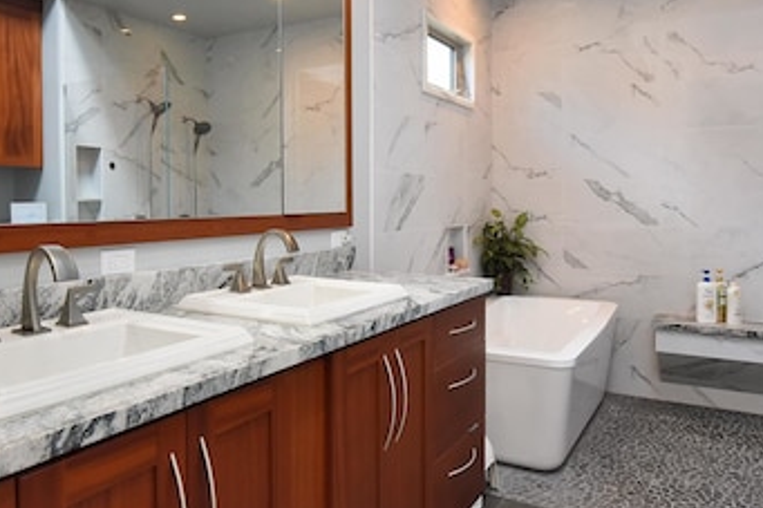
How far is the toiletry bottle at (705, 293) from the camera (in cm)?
340.9
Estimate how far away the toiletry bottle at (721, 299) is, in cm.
339.3
